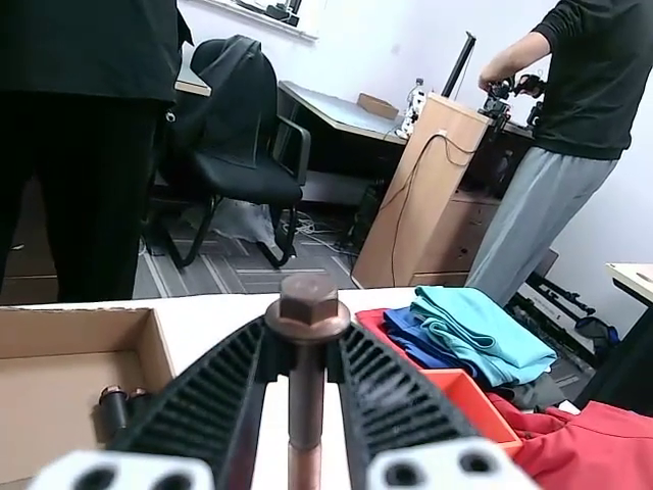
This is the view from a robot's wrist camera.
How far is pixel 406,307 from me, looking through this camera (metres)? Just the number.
0.6

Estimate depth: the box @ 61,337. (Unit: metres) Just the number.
0.4

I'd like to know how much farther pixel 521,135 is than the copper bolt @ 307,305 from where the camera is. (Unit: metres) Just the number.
1.7

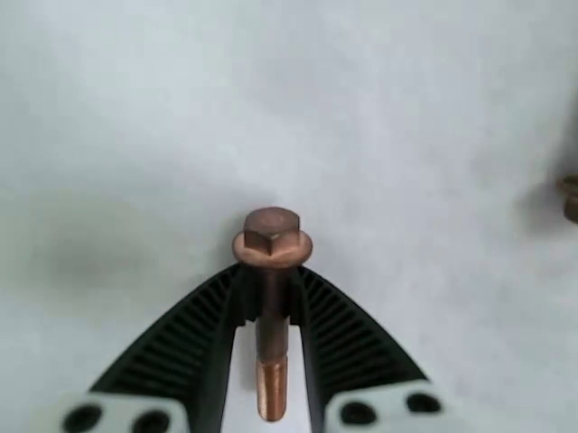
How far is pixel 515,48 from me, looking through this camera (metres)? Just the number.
0.1

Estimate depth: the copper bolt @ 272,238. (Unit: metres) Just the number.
0.1

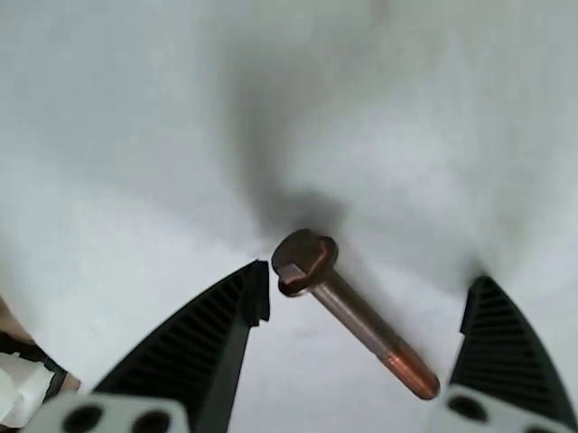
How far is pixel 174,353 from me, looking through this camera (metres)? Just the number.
0.1

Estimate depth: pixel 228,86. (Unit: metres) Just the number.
0.1

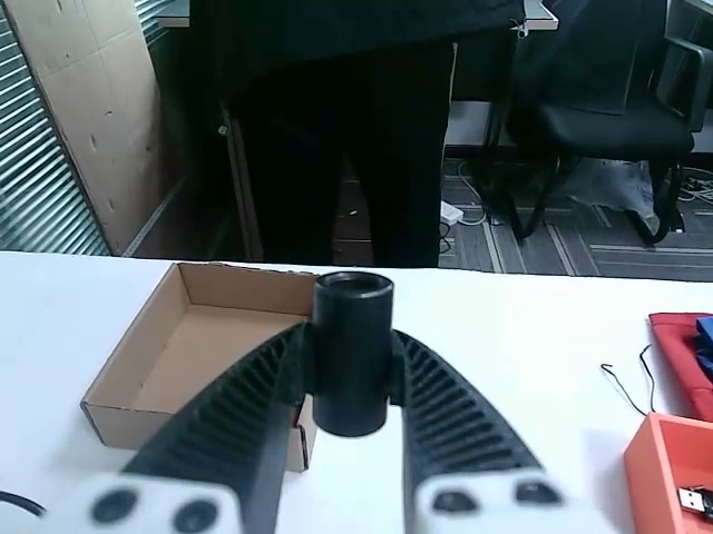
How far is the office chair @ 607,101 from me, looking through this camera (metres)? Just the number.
1.5

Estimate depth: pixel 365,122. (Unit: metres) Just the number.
0.8

